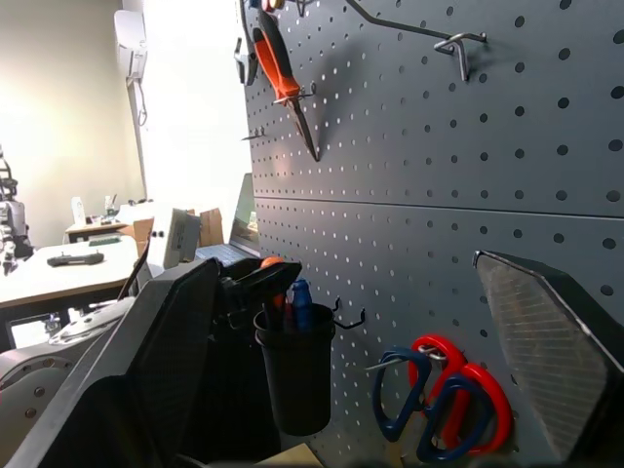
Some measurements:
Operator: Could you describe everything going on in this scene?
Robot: A robot gripper with dark fingers is in front of a grey pegboard where hand tools and two pairs of scissors, one red and one blue, are hanging. A black cup holding a few items is also by the board. In the background there are white-topped tables and a bright, pale wall.
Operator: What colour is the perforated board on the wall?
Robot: The perforated board is grey.
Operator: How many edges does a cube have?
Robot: Twelve edges
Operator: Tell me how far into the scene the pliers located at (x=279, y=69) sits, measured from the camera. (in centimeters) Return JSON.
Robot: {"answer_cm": 42.7}
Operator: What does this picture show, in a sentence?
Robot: It shows a gripper's view of a workshop pegboard with hanging tools, scissors and a black cup, with work tables behind.
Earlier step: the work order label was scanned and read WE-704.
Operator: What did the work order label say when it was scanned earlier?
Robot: WE-704
